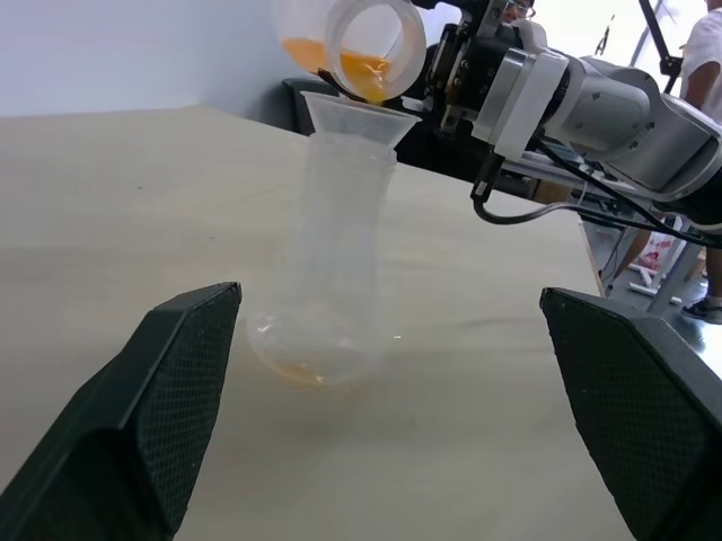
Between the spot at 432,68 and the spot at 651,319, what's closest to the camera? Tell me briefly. Should be the spot at 651,319.
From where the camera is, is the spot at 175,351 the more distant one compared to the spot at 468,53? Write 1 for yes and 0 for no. 0
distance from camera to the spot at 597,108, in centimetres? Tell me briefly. Roughly 26.6 centimeters.
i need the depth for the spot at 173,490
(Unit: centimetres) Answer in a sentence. It's 6.7 centimeters away.
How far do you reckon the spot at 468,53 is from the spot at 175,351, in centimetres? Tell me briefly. Approximately 23.4 centimeters.
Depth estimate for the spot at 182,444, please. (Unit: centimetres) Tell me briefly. Somewhere near 7.0 centimeters.
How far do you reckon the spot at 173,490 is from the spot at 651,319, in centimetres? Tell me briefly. About 8.2 centimeters, straight-line.
